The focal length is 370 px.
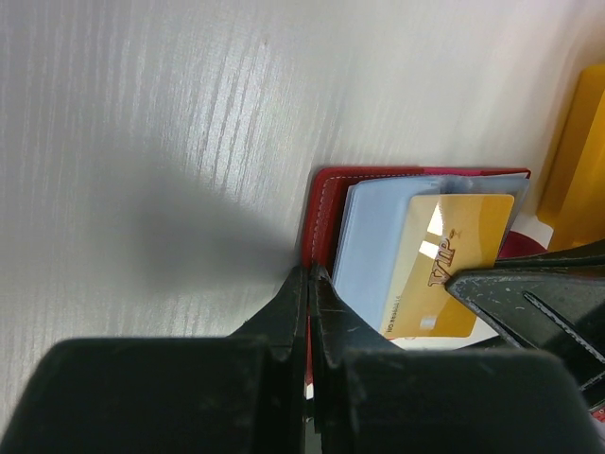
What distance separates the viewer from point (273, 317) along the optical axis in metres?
0.09

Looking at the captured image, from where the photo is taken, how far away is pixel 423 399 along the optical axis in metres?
0.03

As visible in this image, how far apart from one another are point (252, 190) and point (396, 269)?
82 millimetres

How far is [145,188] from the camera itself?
100 millimetres

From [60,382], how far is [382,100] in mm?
127

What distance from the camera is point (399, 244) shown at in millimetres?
162

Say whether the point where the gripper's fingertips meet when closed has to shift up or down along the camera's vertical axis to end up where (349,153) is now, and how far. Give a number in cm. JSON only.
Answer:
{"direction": "up", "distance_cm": 4.6}

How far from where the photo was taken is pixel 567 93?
205 mm

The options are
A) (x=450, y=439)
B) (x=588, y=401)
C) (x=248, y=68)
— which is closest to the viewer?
(x=450, y=439)

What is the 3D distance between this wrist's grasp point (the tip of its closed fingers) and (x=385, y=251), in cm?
3.5

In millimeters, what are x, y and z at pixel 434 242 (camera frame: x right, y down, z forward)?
(59, 7, 171)

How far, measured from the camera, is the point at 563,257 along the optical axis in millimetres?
184

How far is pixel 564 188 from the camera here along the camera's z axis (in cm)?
21.7

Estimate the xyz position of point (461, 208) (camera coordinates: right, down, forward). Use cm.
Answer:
(7.0, -0.9, 16.7)

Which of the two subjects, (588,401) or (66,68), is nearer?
(66,68)

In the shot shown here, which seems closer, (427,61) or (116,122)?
(116,122)

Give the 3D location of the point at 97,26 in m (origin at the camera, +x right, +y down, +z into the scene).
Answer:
(-0.045, -0.043, 0.079)

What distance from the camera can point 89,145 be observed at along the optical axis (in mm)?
88

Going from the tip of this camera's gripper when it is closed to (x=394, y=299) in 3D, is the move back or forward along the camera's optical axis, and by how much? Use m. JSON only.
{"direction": "forward", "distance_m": 0.028}

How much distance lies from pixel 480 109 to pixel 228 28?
0.12 meters

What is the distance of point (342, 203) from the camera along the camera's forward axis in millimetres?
140

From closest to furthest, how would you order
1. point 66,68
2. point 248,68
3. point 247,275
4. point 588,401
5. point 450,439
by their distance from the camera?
point 450,439, point 66,68, point 248,68, point 247,275, point 588,401

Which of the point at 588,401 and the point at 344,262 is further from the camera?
the point at 588,401

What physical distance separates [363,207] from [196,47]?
3.11 inches

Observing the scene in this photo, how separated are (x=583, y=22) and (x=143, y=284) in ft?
0.77

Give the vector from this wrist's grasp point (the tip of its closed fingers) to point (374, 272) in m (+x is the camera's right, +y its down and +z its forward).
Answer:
(0.028, 0.001, 0.012)

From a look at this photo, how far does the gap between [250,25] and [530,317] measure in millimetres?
182
